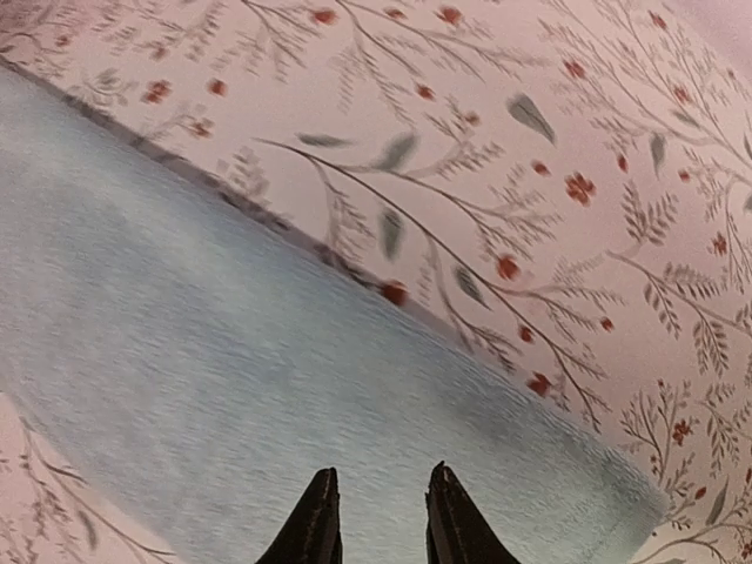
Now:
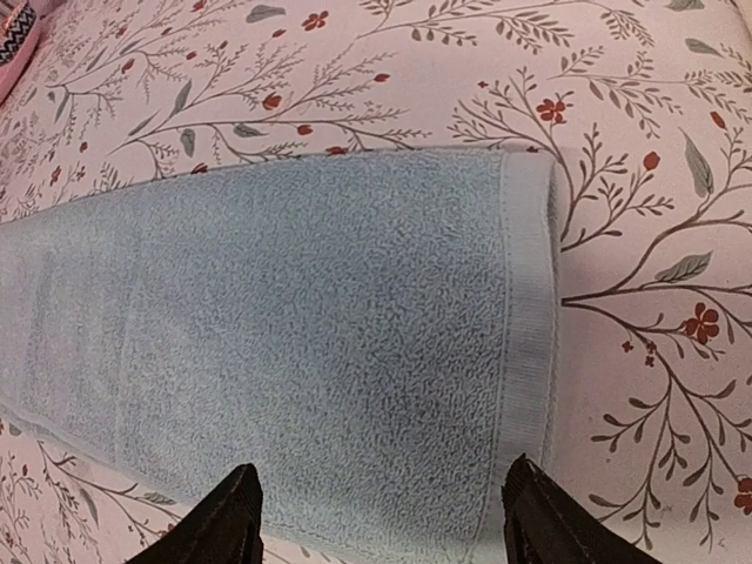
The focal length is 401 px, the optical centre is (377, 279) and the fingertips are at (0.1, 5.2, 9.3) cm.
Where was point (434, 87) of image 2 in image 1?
[633, 364]
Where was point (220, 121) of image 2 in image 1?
[440, 241]
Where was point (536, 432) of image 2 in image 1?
out of view
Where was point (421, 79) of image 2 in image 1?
[630, 348]
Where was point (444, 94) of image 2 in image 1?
[636, 377]
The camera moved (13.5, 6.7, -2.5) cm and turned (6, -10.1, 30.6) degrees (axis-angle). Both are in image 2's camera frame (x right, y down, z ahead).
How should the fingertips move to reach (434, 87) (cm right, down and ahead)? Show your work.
Same point in image 1: (633, 364)
Lens distortion: too large to triangulate
Estimated depth ≈ 16.6 cm
Right of the camera ≈ 2.5 cm
Down from the camera ≈ -8.7 cm
From the fingertips = (right, down, depth) − fingertips = (2.5, -8.7, 16.6) − (0.1, 5.2, 9.3) = (2.4, -13.9, 7.3) cm
Would closing now pinch that exact spot? no
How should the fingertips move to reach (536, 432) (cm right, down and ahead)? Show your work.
Same point in image 1: out of view, so can't triangulate
Estimated depth ≈ 11.7 cm
Right of the camera ≈ 5.2 cm
Down from the camera ≈ 5.0 cm
From the fingertips = (right, down, depth) − fingertips = (5.2, 5.0, 11.7) − (0.1, 5.2, 9.3) = (5.1, -0.2, 2.4) cm
Would closing now pinch that exact spot? no
